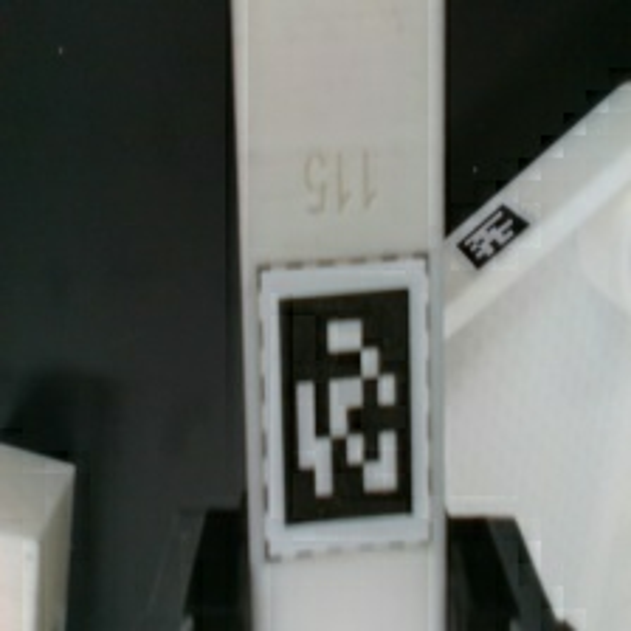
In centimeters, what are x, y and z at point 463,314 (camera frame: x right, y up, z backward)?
(5.1, -0.1, -15.7)

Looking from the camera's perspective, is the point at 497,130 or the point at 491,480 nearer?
the point at 497,130

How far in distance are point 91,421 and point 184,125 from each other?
0.077 m

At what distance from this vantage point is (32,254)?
0.538 feet

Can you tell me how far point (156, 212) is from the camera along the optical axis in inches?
6.53

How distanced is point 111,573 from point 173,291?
0.251 ft

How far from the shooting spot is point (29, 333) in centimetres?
16.9

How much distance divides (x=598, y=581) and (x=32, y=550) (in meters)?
0.245

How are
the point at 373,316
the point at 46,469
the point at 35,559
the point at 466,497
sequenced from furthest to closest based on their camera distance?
the point at 466,497
the point at 46,469
the point at 35,559
the point at 373,316

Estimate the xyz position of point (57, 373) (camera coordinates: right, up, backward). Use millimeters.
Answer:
(-101, -14, -172)

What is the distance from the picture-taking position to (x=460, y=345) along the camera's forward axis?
0.613ft

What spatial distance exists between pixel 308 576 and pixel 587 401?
15.6 centimetres

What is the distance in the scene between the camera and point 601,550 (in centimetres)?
21.5

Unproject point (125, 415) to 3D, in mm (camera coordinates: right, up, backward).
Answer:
(-78, -24, -178)

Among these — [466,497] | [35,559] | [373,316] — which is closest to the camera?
[373,316]

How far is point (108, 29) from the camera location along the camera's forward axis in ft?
0.505

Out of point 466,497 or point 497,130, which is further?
point 466,497

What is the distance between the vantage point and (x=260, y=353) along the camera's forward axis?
100 millimetres

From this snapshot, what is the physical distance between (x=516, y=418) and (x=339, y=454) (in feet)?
0.415

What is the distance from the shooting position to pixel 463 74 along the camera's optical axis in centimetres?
16.8

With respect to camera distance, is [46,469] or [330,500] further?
[46,469]

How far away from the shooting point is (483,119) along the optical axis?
0.172m
